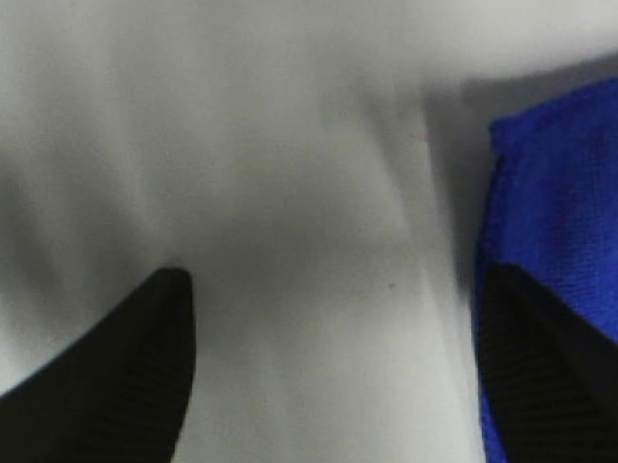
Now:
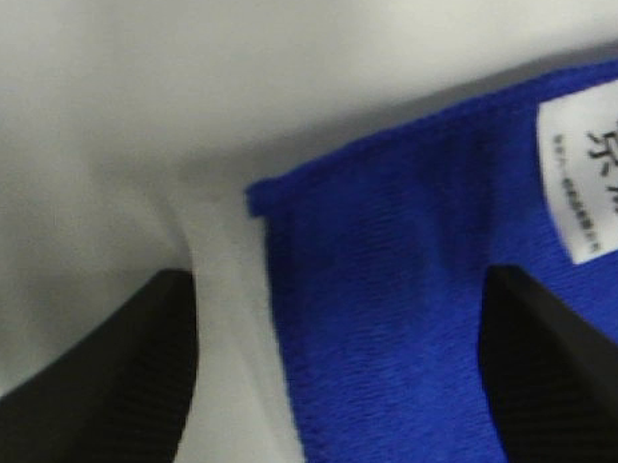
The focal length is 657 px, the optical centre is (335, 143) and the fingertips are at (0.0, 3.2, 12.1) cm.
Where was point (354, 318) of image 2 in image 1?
[542, 267]
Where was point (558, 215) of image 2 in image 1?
out of view
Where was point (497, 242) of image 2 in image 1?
out of view
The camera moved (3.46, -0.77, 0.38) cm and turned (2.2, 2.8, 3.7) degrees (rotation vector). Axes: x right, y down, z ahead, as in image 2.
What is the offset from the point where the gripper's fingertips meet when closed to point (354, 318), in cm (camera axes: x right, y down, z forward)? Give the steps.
Match in image 1: (542, 267)
Lens distortion: small
Without the rotation = (542, 267) rotated by (-2.2, -2.8, -3.7) degrees = (517, 279)
Disparity in x = 517 − 354 = 163 px
Pixels from centre = 517 − 335 = 182 px
Depth = (focal length × move right − pixels from centre × move ahead) ÷ disparity = (657 × 3.46 − 182 × 0.38) ÷ 163 = (2273.22 − 69.16) ÷ 163 = 2204.06 ÷ 163 = 13.5 cm
Right of the camera = (x − centre x) × depth ÷ focal length = (354 − 335) × 13.5 ÷ 657 = 0.4 cm
Down from the camera = (y − centre y) × depth ÷ focal length = (318 − 143) × 13.5 ÷ 657 = 3.6 cm
Offset = (right, down, depth) − fingertips = (0.4, 3.6, 13.5) − (0.0, 3.2, 12.1) = (0.4, 0.4, 1.4) cm
Between the fingers? maybe
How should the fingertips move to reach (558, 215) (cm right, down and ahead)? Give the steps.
Match in image 1: out of view, so can't triangulate
Depth ≈ 13.3 cm
Right of the camera = (x − centre x) × depth ÷ focal length = (558 − 335) × 13.3 ÷ 657 = 4.5 cm
Down from the camera = (y − centre y) × depth ÷ focal length = (215 − 143) × 13.3 ÷ 657 = 1.5 cm
Offset = (right, down, depth) − fingertips = (4.5, 1.5, 13.3) − (0.0, 3.2, 12.1) = (4.5, -1.7, 1.2) cm
Between the fingers? no
